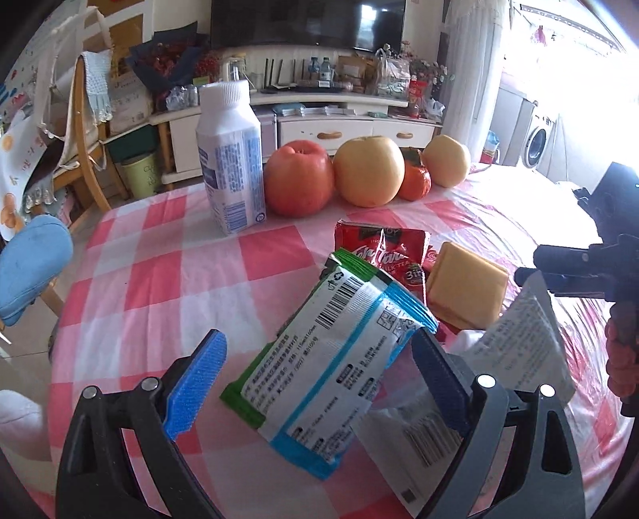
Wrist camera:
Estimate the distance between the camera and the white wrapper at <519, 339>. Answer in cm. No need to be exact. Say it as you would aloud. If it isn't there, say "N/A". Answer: Nine centimetres.
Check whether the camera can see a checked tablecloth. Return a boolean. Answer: True
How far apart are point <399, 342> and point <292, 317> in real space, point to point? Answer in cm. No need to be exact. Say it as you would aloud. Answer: Five centimetres.
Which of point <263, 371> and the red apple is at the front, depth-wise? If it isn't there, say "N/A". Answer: Point <263, 371>.
